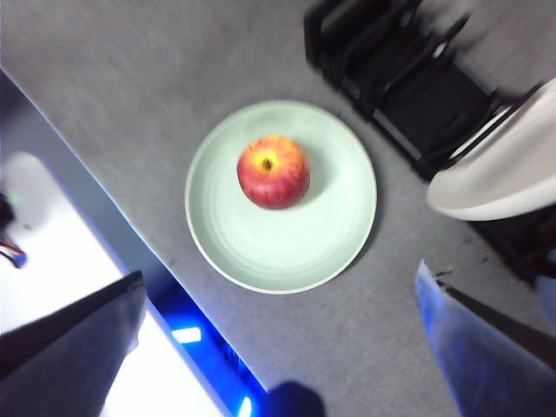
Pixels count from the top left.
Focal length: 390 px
### Estimate the distance that separates the spot at (332, 222) and the spot at (179, 72). (in inches)
The vector from the spot at (332, 222) to the spot at (179, 72) has a length of 10.0 inches.

### Checking: how far is the spot at (201, 54) from the spot at (225, 239), in inches?
The spot at (225, 239) lies at a distance from the spot at (201, 54) of about 8.8 inches.

### How far would I have to move to get from the spot at (371, 307) to the spot at (297, 109) in a straight line, in inches?
distance from the spot at (371, 307) to the spot at (297, 109) is roughly 8.8 inches

### depth from camera for the spot at (297, 109)
(in inches)
In this image, the depth of the spot at (297, 109) is roughly 16.7 inches.

